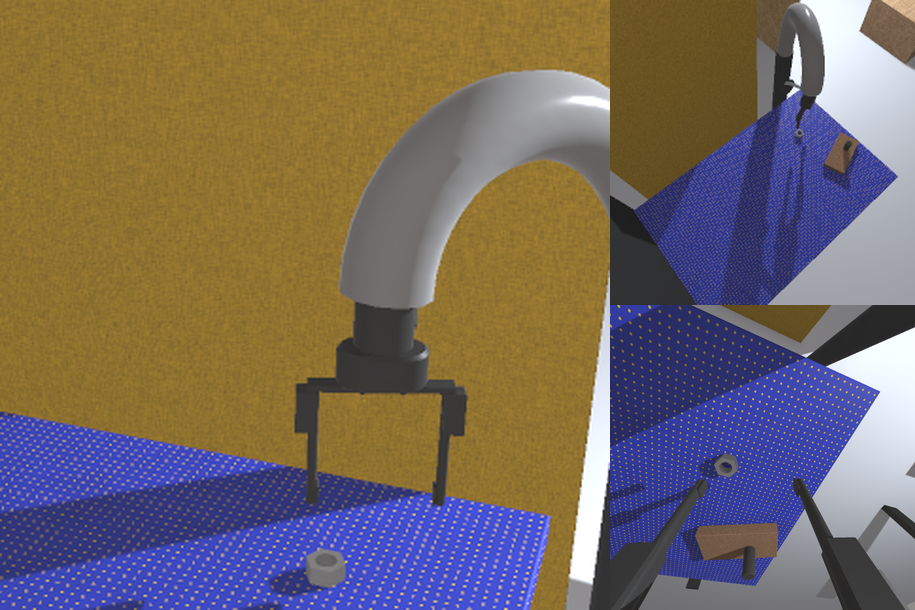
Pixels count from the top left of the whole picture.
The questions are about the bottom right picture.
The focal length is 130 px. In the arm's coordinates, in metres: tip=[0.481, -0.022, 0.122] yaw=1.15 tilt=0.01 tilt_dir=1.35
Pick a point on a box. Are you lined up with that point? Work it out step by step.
Box: at (737, 540)
Spot straight below the gripper: (752, 456)
Gap right in the picture ~ -0.035 m
Gap up in the picture ~ -0.183 m
Picture right, in the arm's axes = (cos(yaw), sin(yaw)) = (cos(1.15), sin(1.15)) = (0.408, 0.913)
Picture up, in the arm's axes = (-sin(yaw), cos(yaw)) = (-0.913, 0.408)
Move = gap right * picture right + gap up * picture up = -0.035 * (0.408, 0.913) + (-0.183) * (-0.913, 0.408) = (0.153, -0.107) m
Target = tip + move = (0.481, -0.022) + (0.153, -0.107) = (0.634, -0.129) m
Length of the move = sqrt(0.153**2 + (-0.107)**2) = 0.187 m
Lined up (within 0.02 m)? 0.187 >= 0.02, so no
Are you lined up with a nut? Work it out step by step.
Nut: at (724, 469)
Spot straight below the gripper: (752, 456)
Gap right in the picture ~ -0.047 m
Gap up in the picture ~ -0.020 m
Picture right, in the arm's axes = (cos(yaw), sin(yaw)) = (cos(1.15), sin(1.15)) = (0.408, 0.913)
Picture up, in the arm's axes = (-sin(yaw), cos(yaw)) = (-0.913, 0.408)
Move = gap right * picture right + gap up * picture up = -0.047 * (0.408, 0.913) + (-0.020) * (-0.913, 0.408) = (-0.001, -0.051) m
Target = tip + move = (0.481, -0.022) + (-0.001, -0.051) = (0.480, -0.073) m
Length of the move = sqrt((-0.001)**2 + (-0.051)**2) = 0.051 m
Lined up (within 0.02 m)? 0.051 >= 0.02, so no
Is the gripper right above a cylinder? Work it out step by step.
Cylinder: at (749, 563)
Spot straight below the gripper: (752, 456)
Gap right in the picture ~ -0.010 m
Gap up in the picture ~ -0.201 m
Picture right, in the arm's axes = (cos(yaw), sin(yaw)) = (cos(1.15), sin(1.15)) = (0.408, 0.913)
Picture up, in the arm's axes = (-sin(yaw), cos(yaw)) = (-0.913, 0.408)
Move = gap right * picture right + gap up * picture up = -0.010 * (0.408, 0.913) + (-0.201) * (-0.913, 0.408) = (0.179, -0.091) m
Target = tip + move = (0.481, -0.022) + (0.179, -0.091) = (0.660, -0.113) m
Length of the move = sqrt(0.179**2 + (-0.091)**2) = 0.201 m
Lined up (within 0.02 m)? 0.201 >= 0.02, so no
